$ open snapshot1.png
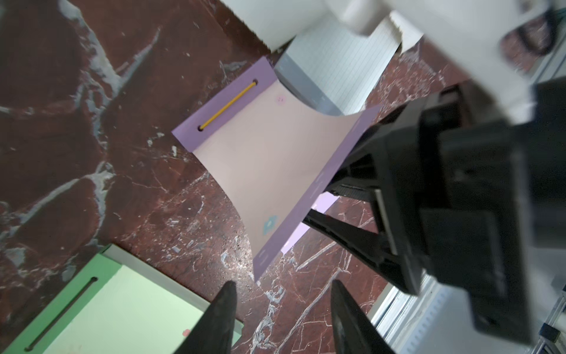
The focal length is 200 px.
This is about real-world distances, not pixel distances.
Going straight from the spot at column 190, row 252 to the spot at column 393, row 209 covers 17.4 centimeters.
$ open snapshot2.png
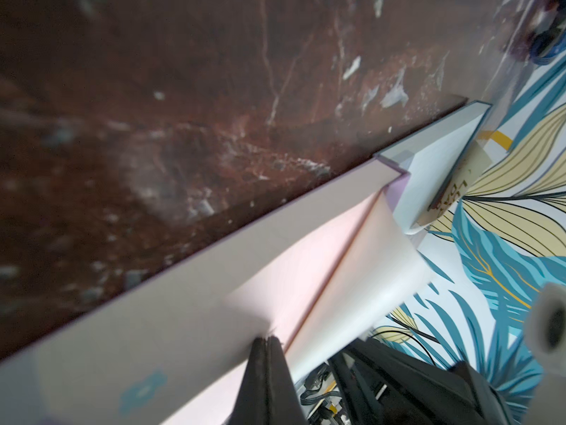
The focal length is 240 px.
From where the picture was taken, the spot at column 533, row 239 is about 48.1 centimeters away.
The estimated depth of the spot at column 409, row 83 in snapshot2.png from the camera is 10.5 centimeters.
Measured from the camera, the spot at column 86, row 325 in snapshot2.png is 4.8 centimeters away.
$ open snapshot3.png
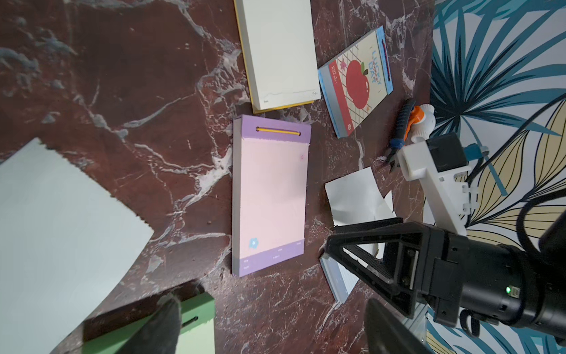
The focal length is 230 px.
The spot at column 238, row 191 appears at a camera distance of 21.2 centimeters.
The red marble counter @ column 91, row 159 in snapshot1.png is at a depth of 14.7 centimeters.
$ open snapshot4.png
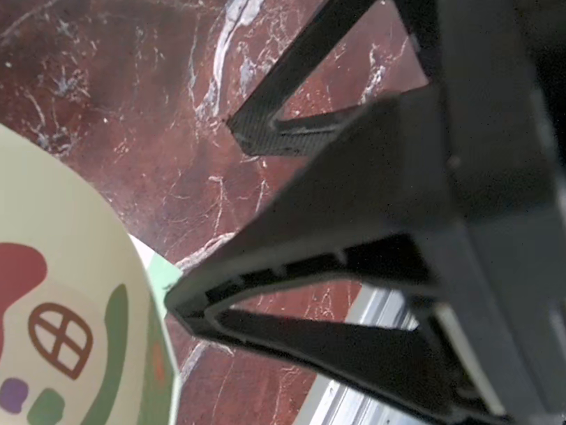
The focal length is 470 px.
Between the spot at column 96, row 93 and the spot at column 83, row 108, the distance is 0.8 centimeters.
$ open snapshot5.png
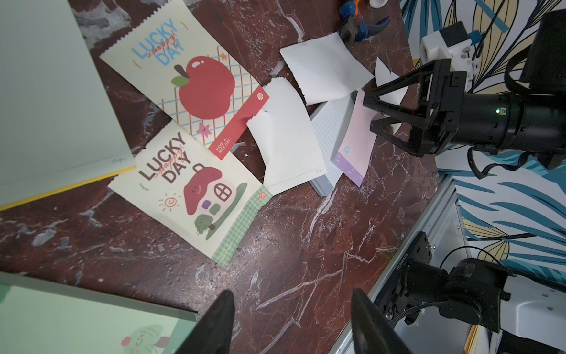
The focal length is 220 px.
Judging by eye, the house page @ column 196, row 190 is 21.9 centimeters from the camera.
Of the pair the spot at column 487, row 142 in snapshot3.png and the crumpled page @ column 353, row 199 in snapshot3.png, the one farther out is the spot at column 487, row 142 in snapshot3.png.
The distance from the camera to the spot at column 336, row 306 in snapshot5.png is 32.8 centimeters.
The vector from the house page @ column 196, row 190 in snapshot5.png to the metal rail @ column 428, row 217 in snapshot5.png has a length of 51.6 centimeters.
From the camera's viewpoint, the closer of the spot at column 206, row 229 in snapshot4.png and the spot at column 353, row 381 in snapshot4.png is the spot at column 353, row 381 in snapshot4.png.
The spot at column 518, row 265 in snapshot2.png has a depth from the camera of 50.3 centimeters.
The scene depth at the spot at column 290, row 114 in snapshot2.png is 6.4 centimeters.
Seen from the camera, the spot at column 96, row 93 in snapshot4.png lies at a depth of 16.1 centimeters.
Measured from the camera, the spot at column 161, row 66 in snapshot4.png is 18.5 centimeters away.
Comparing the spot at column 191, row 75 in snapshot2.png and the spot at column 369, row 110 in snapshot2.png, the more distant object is the spot at column 369, row 110 in snapshot2.png.
